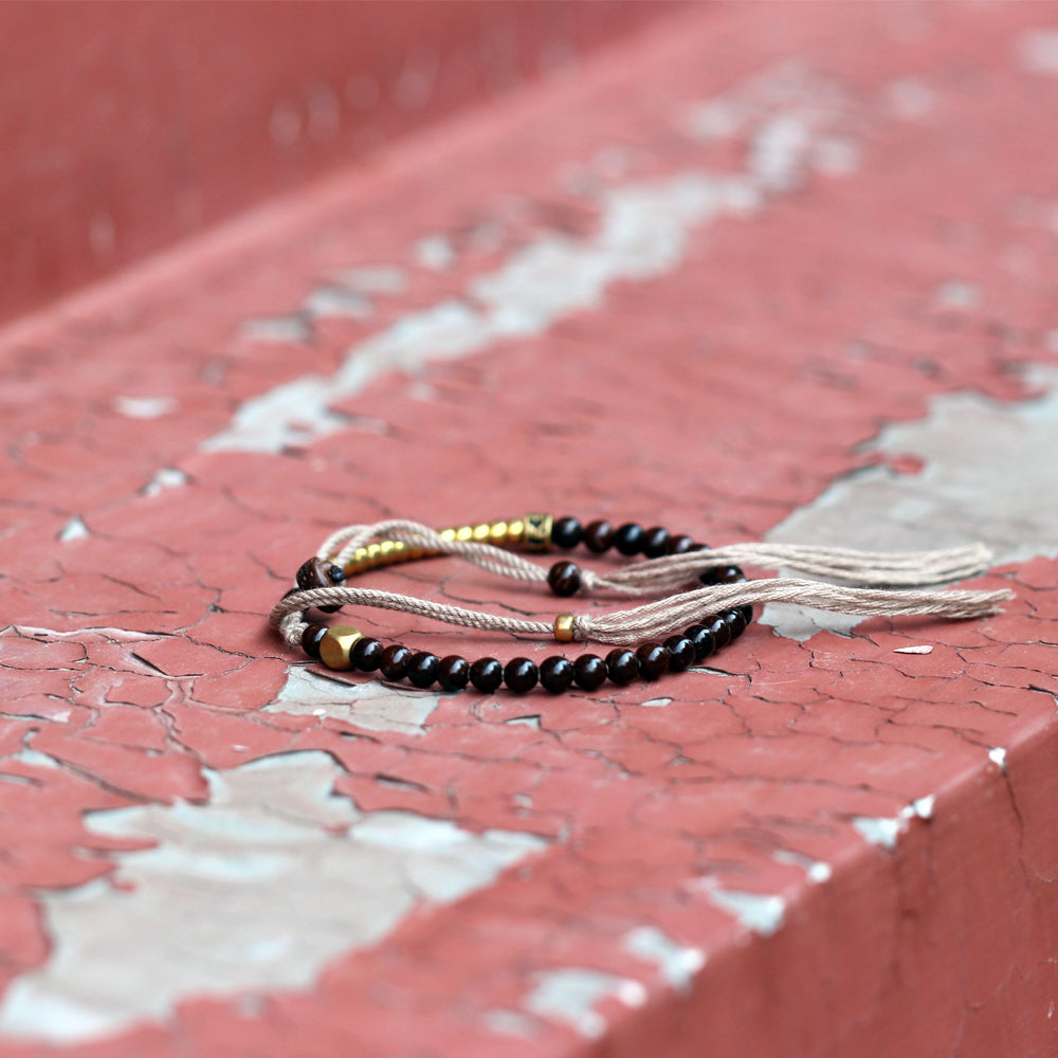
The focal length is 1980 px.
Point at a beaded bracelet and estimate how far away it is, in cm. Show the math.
Location: (666, 577)
Edge pixels: (274, 608), (1009, 593)
Size in the image = sqrt((1009 - 274)^2 + (608 - 593)^2) = 735 px
True size: about 10.2 cm
Depth = focal length * true size / size in the image = 1980 * 10.2 / 735 = 27.5 cm
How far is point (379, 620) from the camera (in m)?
0.28
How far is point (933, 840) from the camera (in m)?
0.23
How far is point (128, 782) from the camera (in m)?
0.24
